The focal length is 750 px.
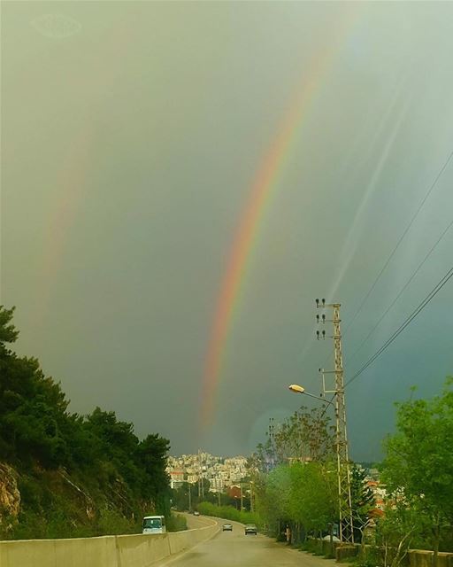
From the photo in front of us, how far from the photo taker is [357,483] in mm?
48062

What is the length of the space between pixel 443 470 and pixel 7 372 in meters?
39.3

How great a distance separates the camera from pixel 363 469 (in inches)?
2162

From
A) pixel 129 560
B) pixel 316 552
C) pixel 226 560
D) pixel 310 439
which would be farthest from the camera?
pixel 310 439

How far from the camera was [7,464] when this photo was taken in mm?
46188

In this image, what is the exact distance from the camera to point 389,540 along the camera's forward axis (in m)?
22.5

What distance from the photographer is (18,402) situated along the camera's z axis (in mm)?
53219

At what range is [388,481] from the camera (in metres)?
21.7

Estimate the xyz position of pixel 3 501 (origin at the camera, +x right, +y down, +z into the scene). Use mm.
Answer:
(-11677, 11400, 39156)

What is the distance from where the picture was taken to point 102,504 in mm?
63531

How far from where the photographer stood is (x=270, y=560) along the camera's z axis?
122 feet

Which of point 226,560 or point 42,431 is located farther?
point 42,431

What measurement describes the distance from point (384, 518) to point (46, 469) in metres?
38.2

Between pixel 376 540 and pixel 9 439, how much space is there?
33.0 metres

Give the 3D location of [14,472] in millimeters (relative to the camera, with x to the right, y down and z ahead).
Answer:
(-12756, 11371, 45094)

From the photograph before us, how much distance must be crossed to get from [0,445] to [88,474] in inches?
906

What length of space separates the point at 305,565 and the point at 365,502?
1902cm

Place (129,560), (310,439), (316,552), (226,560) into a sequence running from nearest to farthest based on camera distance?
(129,560)
(226,560)
(316,552)
(310,439)

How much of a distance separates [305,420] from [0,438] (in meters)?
29.8

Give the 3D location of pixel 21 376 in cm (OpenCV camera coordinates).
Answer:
(-1500, 684, 5488)

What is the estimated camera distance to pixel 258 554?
44688mm

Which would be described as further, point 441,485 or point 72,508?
point 72,508
